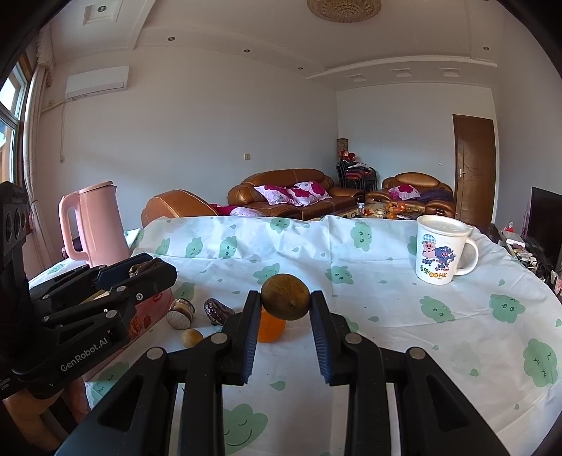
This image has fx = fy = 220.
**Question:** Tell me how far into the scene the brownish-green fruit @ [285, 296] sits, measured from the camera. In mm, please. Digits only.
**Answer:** 111

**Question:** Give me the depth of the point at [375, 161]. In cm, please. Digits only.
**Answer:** 396.9

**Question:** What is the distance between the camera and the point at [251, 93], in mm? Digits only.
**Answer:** 2713

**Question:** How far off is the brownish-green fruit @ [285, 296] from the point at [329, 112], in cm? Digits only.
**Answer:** 495.1

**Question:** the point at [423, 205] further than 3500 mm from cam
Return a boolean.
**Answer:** False

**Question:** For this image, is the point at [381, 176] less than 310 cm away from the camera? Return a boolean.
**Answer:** False

